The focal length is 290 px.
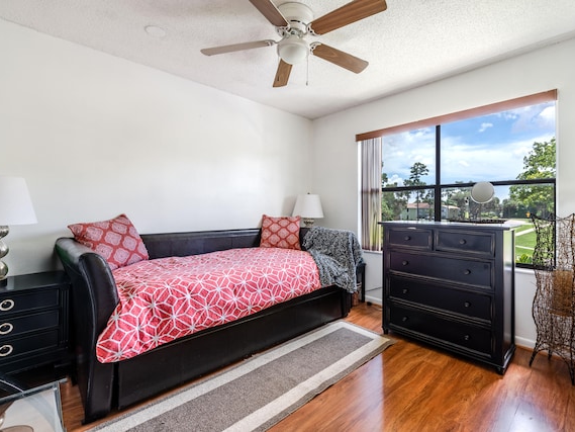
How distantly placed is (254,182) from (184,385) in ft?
7.82

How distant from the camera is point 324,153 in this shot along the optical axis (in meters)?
4.15

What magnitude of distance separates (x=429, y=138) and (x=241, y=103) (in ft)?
7.36

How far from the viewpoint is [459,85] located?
2774mm

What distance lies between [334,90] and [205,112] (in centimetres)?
147

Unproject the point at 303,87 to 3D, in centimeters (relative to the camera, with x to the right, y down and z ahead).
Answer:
(18, -142, 316)

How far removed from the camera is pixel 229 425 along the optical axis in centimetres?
153

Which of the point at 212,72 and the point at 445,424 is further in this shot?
the point at 212,72

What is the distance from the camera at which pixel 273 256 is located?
110 inches

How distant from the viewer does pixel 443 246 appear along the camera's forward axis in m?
2.23

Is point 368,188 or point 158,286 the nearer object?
point 158,286

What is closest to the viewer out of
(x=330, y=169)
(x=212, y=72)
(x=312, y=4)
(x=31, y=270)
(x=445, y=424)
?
(x=445, y=424)

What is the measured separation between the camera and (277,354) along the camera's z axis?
2248 millimetres

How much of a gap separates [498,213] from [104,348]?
10.5 ft

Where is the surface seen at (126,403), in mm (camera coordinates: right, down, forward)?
(-908, 1061, 1662)

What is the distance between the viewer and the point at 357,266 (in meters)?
3.37

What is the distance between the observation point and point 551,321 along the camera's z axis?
199 centimetres

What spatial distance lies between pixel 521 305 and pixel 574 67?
6.34ft

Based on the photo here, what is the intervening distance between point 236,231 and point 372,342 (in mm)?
1882

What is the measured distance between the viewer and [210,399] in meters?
1.74

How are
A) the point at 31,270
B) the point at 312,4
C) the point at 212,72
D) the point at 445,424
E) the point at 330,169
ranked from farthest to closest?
1. the point at 330,169
2. the point at 212,72
3. the point at 31,270
4. the point at 312,4
5. the point at 445,424

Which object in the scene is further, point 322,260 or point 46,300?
point 322,260

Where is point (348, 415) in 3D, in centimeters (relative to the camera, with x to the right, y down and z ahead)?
(34, 111, 159)
